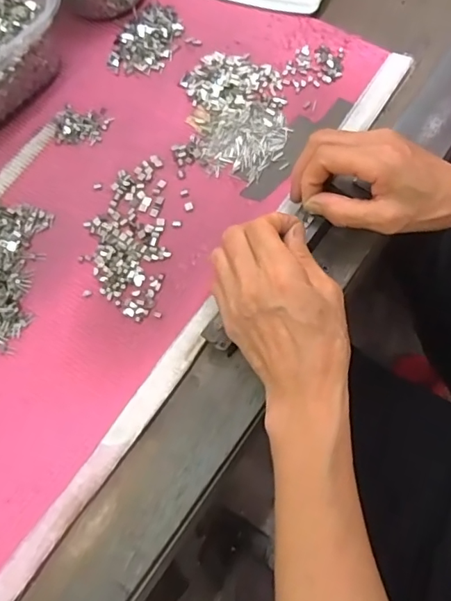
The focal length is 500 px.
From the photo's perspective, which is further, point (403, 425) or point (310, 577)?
point (403, 425)

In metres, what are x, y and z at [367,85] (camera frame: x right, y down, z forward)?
(0.123, -0.187, 0.408)

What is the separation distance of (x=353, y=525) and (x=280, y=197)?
23.1 centimetres

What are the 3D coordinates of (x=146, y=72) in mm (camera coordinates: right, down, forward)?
(-73, -213, 451)

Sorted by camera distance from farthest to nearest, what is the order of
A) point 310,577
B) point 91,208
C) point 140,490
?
point 91,208, point 140,490, point 310,577

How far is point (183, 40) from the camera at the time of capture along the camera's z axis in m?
0.46

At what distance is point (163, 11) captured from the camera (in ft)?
1.50

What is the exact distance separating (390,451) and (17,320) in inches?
15.46

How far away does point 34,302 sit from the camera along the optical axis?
0.41 metres

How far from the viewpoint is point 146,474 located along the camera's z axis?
37.0cm

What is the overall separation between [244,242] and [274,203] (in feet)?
0.26

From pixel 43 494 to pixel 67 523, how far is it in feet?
0.08

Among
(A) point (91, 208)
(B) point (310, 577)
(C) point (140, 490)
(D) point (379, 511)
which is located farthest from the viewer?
(D) point (379, 511)

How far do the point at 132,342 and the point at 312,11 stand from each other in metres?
0.34

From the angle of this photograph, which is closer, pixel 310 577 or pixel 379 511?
pixel 310 577

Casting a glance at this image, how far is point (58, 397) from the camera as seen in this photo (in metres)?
0.39

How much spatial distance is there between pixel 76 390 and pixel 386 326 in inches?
30.97

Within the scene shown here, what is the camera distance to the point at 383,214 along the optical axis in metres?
0.33

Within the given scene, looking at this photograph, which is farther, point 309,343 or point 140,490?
point 140,490

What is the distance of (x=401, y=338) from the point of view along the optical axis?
1029mm

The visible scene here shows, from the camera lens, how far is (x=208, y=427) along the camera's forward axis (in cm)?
37.4

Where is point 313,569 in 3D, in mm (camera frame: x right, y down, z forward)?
(50, 145, 295)

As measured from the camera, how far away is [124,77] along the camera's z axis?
17.89 inches
